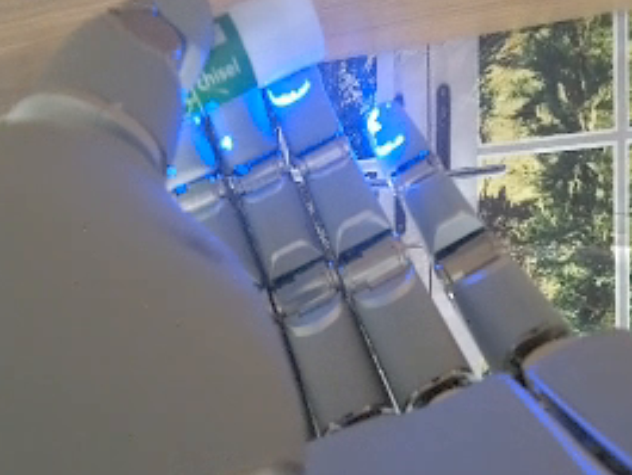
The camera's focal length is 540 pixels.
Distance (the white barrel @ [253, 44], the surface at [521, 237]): 37.1 cm.
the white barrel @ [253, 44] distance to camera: 14.0 cm.
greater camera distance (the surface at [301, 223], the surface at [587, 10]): The surface at [587, 10].
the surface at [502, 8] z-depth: 42.5 cm.
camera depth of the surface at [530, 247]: 44.9 cm.
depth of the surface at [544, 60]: 45.1 cm.
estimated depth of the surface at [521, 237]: 45.3 cm.
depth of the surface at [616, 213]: 41.6 cm.
